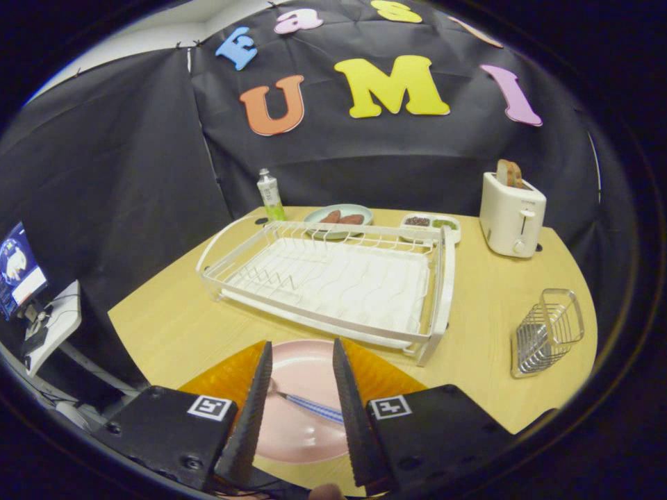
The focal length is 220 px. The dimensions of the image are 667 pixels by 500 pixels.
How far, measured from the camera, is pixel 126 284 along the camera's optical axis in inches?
24.41

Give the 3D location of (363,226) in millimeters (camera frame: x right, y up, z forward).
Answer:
(60, 55, 443)

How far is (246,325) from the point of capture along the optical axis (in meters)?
0.316

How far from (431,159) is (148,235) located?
1.114 m

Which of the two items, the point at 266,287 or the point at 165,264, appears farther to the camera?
the point at 165,264

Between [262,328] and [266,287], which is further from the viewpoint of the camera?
[266,287]

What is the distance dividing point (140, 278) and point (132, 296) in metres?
0.401

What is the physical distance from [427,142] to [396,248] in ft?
1.461

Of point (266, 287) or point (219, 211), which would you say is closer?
point (266, 287)

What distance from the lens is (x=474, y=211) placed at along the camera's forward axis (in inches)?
25.45

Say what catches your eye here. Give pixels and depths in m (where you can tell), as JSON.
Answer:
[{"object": "pink plate", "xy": [303, 368], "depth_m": 0.234}, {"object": "green bottle", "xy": [270, 196], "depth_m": 0.616}, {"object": "small divided tray", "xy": [429, 223], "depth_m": 0.552}, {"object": "white toaster", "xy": [512, 213]}, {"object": "monitor", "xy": [15, 269]}, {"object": "wire basket", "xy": [547, 332]}]

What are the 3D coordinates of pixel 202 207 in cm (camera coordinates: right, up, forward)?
(-58.3, 22.5, 87.0)

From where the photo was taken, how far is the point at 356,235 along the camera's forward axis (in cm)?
55.3

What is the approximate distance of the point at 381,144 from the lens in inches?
25.89

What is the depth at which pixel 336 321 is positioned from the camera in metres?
0.229

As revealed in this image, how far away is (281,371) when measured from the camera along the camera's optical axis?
0.754ft

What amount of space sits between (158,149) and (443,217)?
3.514ft

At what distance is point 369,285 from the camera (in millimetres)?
376
